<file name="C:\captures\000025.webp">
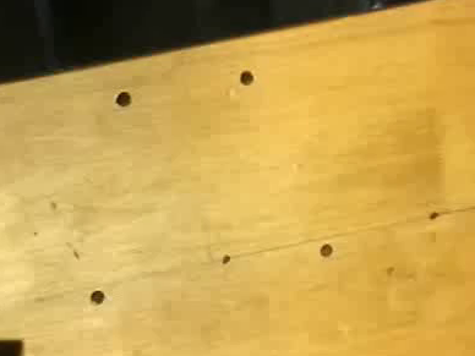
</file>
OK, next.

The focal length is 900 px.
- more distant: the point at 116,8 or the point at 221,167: the point at 116,8
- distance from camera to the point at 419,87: 61.6 cm
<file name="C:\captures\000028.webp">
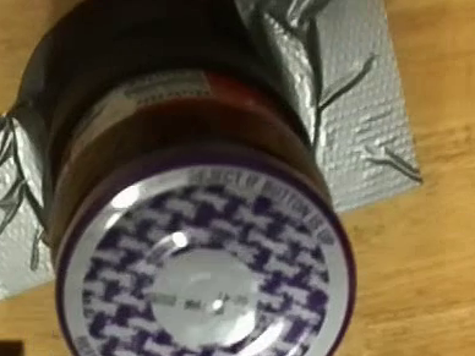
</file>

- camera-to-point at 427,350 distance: 36.3 cm
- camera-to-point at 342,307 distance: 19.7 cm
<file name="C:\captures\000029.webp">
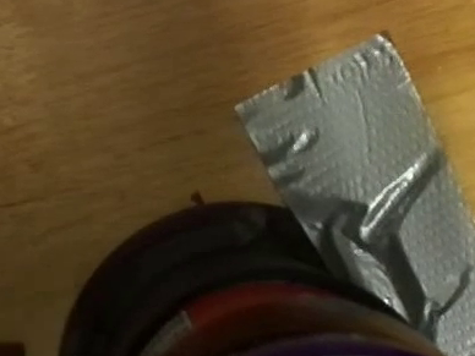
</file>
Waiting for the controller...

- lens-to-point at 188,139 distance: 25.5 cm
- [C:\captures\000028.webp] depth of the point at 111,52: 25.7 cm
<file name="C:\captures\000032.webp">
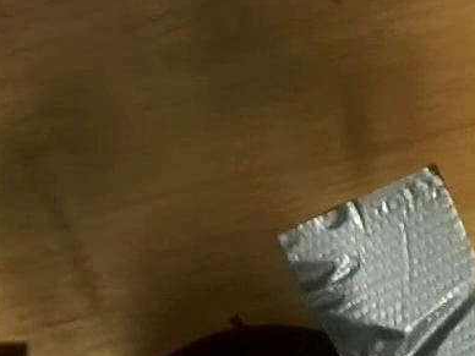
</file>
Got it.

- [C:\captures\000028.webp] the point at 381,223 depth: 34.0 cm
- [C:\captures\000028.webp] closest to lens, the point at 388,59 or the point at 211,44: the point at 211,44
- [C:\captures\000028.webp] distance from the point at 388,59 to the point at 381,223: 6.1 cm
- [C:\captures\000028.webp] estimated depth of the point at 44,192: 30.2 cm
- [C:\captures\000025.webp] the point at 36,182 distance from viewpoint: 56.5 cm
